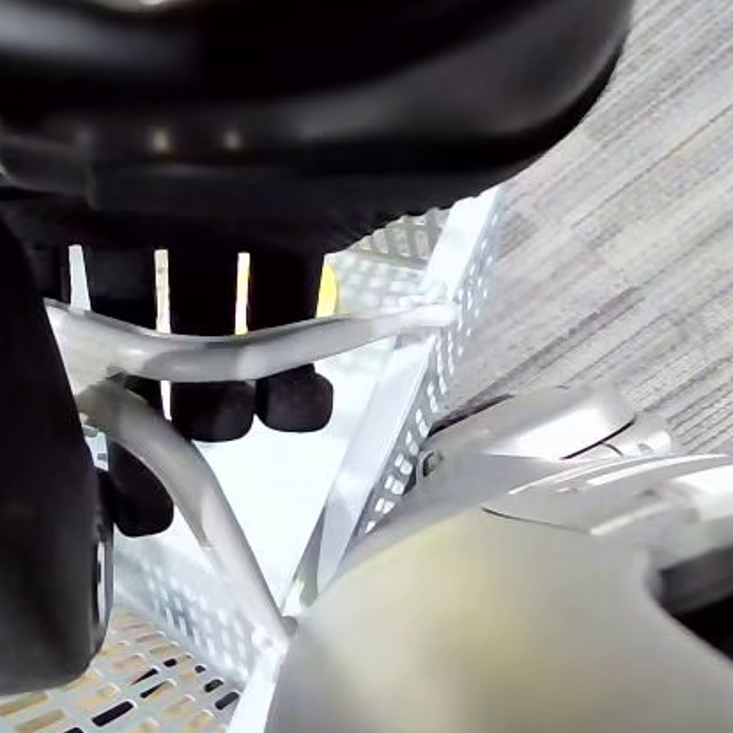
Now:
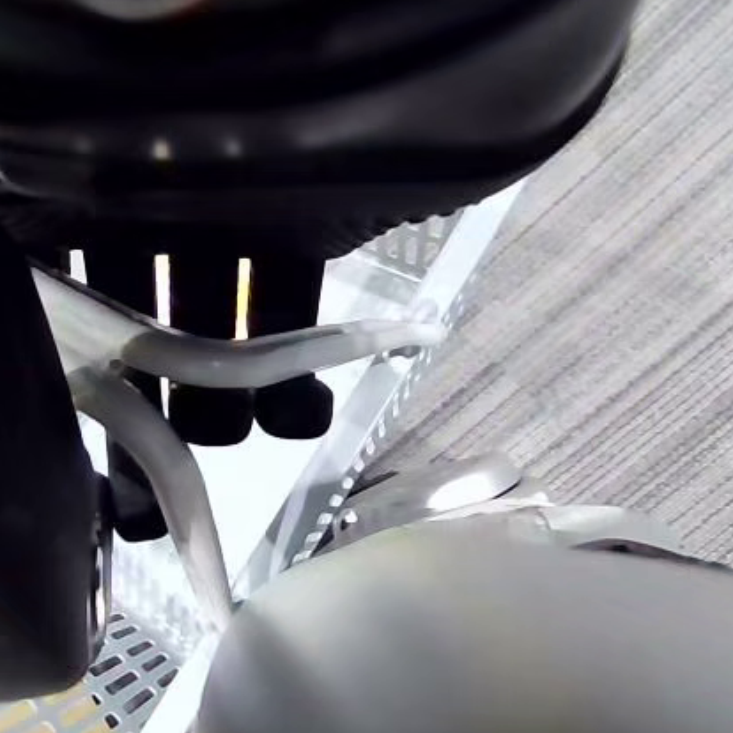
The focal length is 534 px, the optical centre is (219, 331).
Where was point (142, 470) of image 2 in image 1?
on the gripper
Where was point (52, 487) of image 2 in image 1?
on the gripper
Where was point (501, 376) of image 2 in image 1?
[631, 311]
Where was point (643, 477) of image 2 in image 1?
out of view
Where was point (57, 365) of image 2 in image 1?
on the gripper
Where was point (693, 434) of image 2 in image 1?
out of view
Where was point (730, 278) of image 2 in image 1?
out of view
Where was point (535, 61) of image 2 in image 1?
on the gripper
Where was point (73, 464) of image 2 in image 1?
on the gripper
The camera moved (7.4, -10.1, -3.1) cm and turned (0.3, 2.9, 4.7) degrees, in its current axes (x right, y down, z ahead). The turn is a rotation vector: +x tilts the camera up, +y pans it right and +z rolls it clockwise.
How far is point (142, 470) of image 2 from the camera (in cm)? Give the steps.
Same point in image 1: it moves with the camera, so can't triangulate
Estimated depth ~ 10.2 cm
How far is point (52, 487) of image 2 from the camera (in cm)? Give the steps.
Same point in image 1: it moves with the camera, so can't triangulate
Estimated depth ~ 6.1 cm
